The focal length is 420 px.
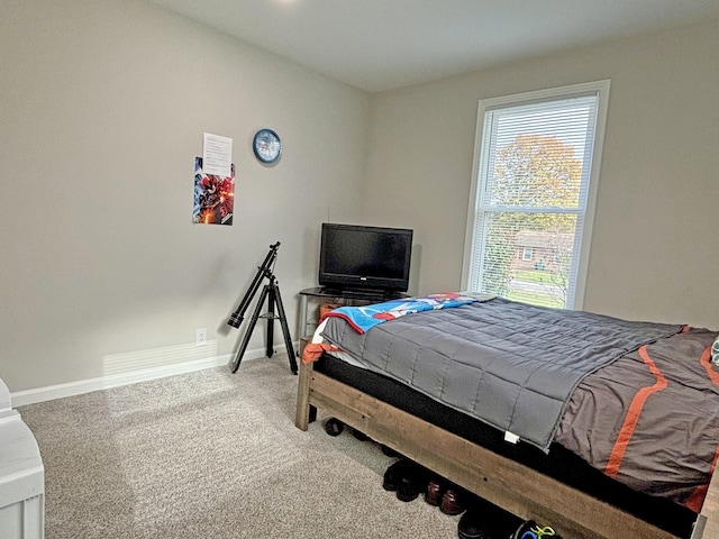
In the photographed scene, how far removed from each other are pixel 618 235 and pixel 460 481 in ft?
6.86

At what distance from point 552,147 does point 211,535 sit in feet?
10.5

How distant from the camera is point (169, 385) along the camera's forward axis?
9.62 ft

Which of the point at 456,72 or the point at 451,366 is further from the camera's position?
the point at 456,72

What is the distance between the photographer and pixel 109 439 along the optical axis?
218 cm

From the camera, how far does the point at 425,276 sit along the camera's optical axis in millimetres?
3928

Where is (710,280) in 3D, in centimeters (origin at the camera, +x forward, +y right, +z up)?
(252, 211, -6)

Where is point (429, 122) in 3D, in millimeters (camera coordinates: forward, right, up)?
(3828, 640, 1336)

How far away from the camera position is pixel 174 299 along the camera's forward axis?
3.09m

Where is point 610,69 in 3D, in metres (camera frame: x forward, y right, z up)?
(2.86, 1.71, 1.36)

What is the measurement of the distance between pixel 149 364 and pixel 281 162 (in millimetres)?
1896

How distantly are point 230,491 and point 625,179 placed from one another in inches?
118

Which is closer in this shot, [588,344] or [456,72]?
[588,344]

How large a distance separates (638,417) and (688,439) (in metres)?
0.12

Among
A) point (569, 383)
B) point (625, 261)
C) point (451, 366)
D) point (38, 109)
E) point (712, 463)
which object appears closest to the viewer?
point (712, 463)

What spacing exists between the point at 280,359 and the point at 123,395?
4.04 ft

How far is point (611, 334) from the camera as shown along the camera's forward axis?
2162 millimetres

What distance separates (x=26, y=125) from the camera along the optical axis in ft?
7.77

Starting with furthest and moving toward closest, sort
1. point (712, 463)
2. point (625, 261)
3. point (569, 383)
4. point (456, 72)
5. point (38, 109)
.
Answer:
point (456, 72)
point (625, 261)
point (38, 109)
point (569, 383)
point (712, 463)

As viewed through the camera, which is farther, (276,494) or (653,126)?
(653,126)

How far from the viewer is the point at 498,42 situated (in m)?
2.95

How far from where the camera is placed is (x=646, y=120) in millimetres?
2727

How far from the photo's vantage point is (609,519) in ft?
4.21
